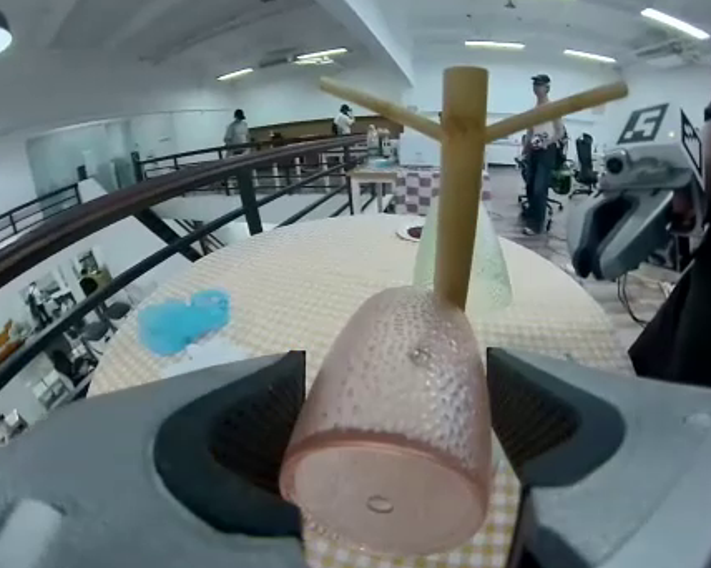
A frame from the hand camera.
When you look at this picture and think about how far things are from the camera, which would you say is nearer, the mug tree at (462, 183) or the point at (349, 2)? the mug tree at (462, 183)
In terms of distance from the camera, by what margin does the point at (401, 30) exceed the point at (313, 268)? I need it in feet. 8.1 feet
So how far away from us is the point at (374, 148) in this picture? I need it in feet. 5.6 feet
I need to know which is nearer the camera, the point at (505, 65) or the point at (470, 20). the point at (470, 20)
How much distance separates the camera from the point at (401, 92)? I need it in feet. 16.5 feet
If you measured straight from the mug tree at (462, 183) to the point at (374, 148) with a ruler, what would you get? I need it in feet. 6.1 feet
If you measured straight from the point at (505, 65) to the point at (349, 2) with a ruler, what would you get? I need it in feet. 17.7 feet
